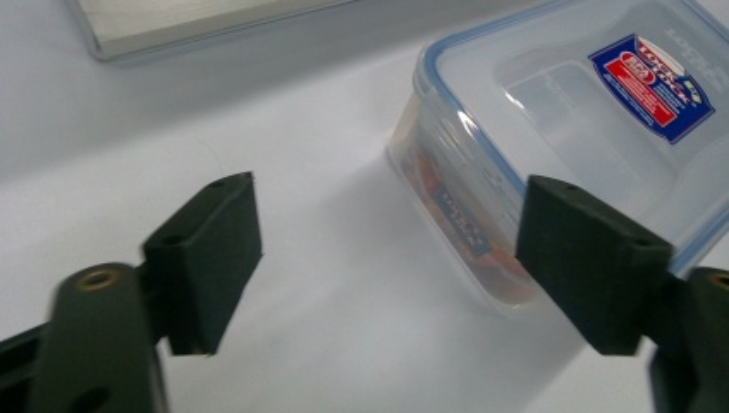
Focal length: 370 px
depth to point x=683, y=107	16.5cm
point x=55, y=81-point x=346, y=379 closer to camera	point x=346, y=379
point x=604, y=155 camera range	14.6cm
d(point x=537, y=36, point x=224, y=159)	15.3cm
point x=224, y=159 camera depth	17.9cm
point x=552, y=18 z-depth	17.1cm
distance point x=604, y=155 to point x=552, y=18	7.2cm
